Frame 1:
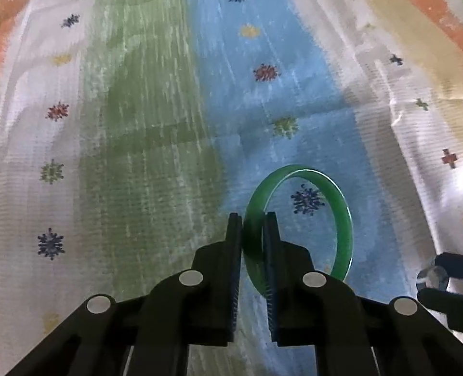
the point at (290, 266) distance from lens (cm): 9
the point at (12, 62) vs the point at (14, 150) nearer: point at (14, 150)
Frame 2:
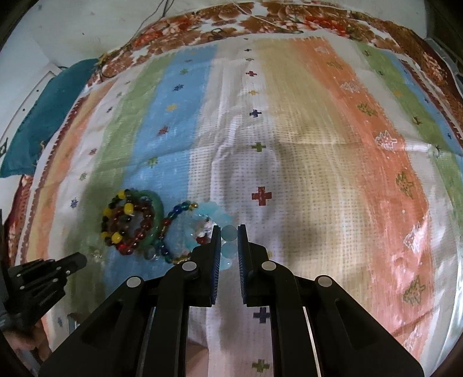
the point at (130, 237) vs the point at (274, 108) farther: point at (274, 108)
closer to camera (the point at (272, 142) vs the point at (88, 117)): point at (272, 142)
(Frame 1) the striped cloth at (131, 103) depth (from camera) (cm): 23
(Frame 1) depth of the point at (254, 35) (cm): 26
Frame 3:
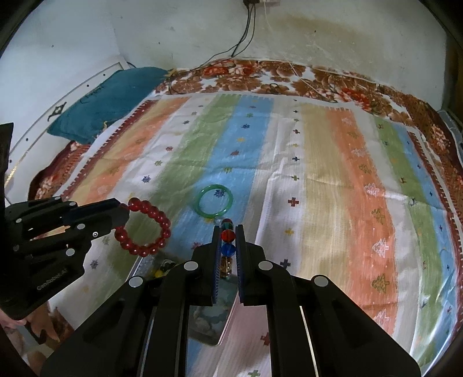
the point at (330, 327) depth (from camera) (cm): 4
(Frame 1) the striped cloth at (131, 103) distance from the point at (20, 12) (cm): 26
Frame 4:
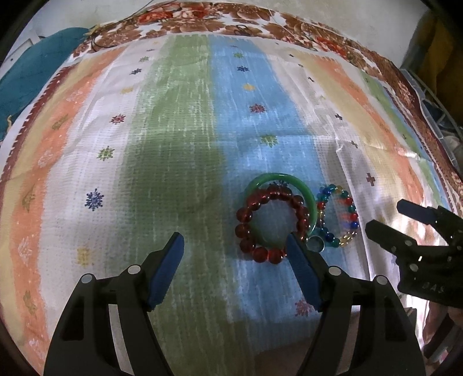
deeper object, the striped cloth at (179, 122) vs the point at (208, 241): striped cloth at (179, 122)
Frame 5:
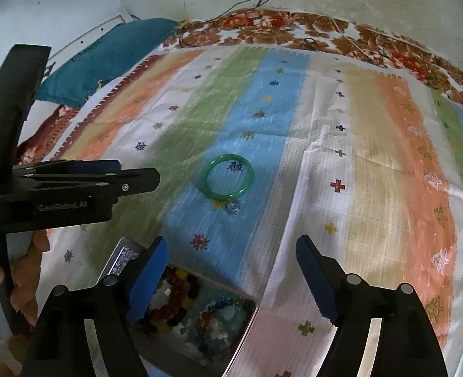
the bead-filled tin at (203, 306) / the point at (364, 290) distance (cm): 17
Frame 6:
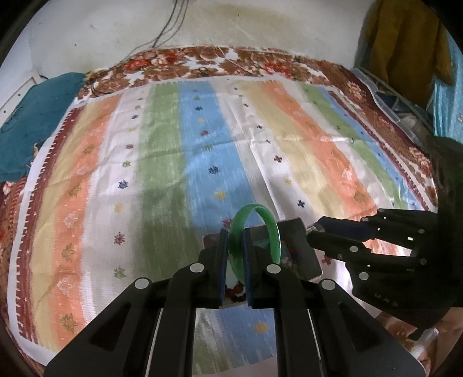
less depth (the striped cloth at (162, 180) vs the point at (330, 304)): point at (330, 304)
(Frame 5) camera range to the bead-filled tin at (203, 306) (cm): 19
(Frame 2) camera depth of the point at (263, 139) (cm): 21
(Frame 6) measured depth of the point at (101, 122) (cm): 40
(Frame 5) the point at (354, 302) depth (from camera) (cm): 6
